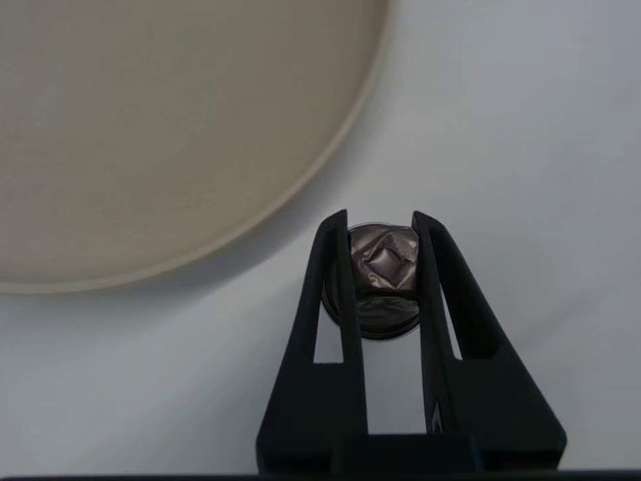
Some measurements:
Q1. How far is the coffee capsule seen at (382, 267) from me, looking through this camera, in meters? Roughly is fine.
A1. 0.11 meters.

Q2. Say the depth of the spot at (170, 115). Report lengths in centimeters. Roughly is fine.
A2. 16 centimeters.

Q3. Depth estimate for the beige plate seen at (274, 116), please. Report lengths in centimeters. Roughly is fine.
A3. 16 centimeters.

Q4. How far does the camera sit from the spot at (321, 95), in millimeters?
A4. 159 millimeters.

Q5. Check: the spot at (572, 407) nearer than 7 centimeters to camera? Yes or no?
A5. No.

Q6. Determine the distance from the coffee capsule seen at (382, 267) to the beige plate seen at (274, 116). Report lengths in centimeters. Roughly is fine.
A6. 8 centimeters.

